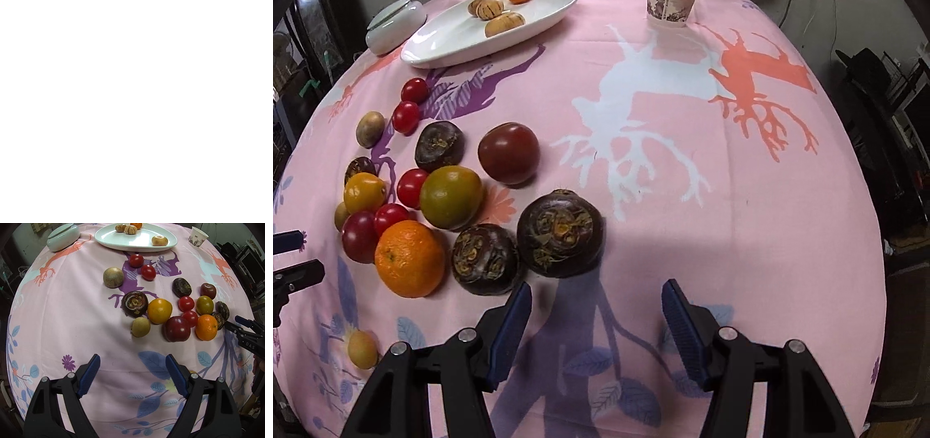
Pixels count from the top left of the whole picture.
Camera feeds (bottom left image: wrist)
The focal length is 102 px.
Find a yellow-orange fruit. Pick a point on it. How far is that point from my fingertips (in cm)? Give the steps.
Where the fingertips would meet: at (132, 354), depth: about 13.1 cm
Yellow-orange fruit: at (160, 310), depth: about 13.7 cm
Forward = object depth - fingertip depth = 13.7 - 13.1 = 0.6 cm
Right of the fingertips: about 3.8 cm
Down from the fingertips: about -5.9 cm
Straight-line distance = sqrt(forward^2 + right^2 + down^2) = sqrt(0.6^2 + 3.8^2 + (-5.9)^2) = 7.0 cm
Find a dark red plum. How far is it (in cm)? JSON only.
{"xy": [177, 328], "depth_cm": 12.9}
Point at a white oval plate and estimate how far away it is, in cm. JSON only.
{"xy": [132, 241], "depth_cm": 22.0}
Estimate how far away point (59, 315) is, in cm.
15.6
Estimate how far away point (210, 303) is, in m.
0.146
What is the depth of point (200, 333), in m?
0.141
